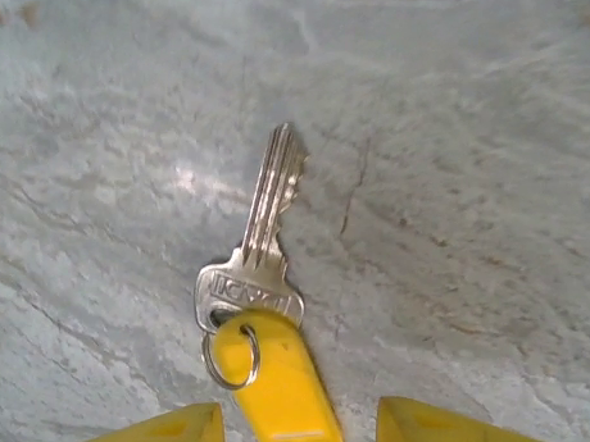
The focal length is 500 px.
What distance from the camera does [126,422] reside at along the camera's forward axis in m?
0.141

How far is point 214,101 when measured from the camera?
97 mm

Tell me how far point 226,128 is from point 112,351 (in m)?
0.071

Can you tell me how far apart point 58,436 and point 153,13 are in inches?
5.06

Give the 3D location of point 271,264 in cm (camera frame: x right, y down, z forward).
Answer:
(-0.5, 0.9, 10.8)

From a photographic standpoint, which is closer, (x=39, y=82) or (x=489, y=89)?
(x=489, y=89)

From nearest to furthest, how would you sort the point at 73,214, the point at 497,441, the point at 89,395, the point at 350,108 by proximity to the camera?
the point at 497,441, the point at 350,108, the point at 73,214, the point at 89,395

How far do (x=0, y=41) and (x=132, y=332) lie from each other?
7.2 centimetres

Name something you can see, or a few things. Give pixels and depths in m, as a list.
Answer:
- yellow key [275, 376]: 0.115 m

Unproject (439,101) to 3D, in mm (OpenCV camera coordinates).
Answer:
(25, -21, 87)

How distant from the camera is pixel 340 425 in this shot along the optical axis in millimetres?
122

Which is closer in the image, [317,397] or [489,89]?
[489,89]

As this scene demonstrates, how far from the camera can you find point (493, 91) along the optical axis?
0.277ft

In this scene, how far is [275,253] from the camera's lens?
10.7 cm

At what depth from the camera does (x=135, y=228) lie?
11.3 centimetres

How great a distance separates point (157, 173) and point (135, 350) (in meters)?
0.050

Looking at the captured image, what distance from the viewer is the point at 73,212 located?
4.55 inches

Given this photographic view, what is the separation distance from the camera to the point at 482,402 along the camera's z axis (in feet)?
0.358
